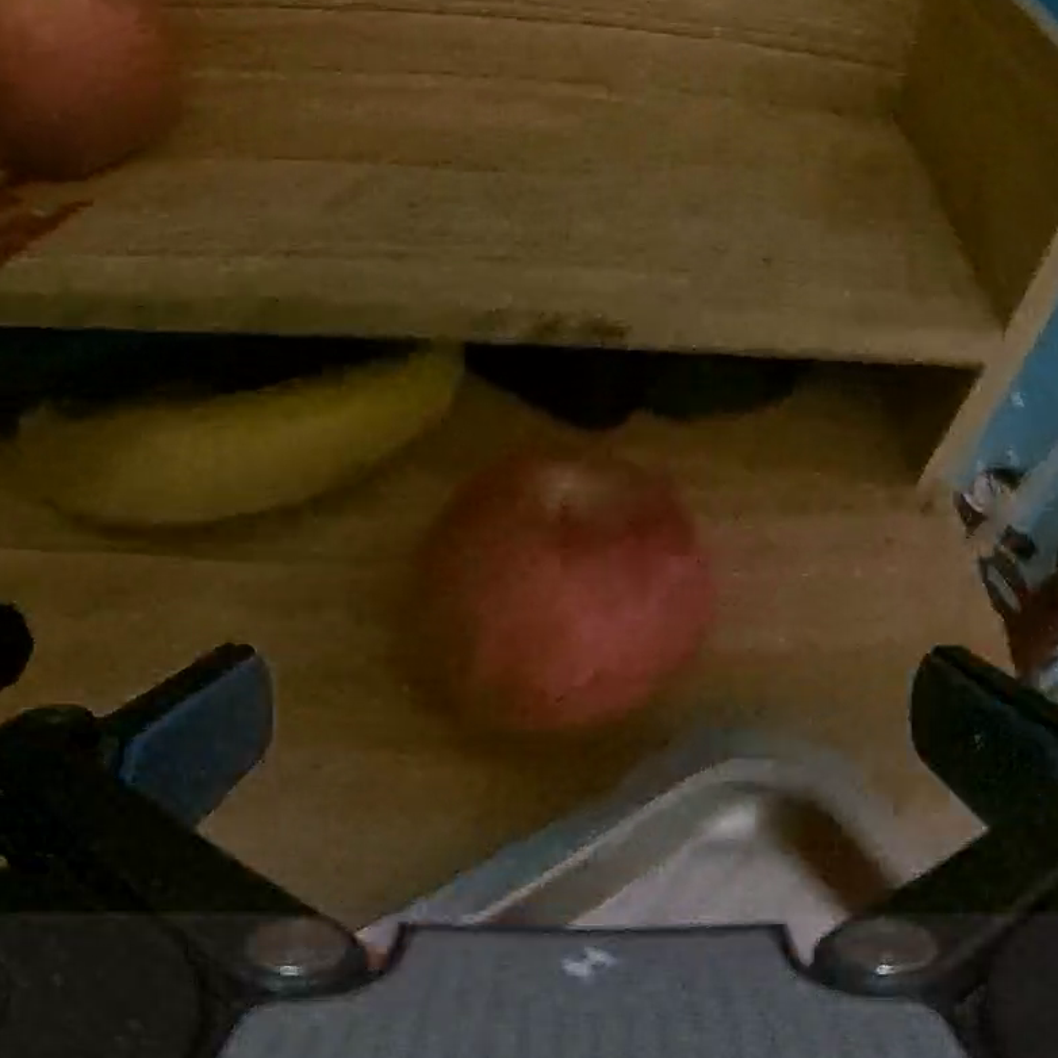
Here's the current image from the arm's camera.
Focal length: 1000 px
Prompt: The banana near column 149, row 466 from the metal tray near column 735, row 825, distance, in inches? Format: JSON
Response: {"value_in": 6.5}

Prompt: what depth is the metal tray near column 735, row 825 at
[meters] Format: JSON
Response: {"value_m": 0.214}

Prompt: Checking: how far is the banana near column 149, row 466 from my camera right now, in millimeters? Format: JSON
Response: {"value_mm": 235}

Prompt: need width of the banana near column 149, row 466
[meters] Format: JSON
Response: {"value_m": 0.031}

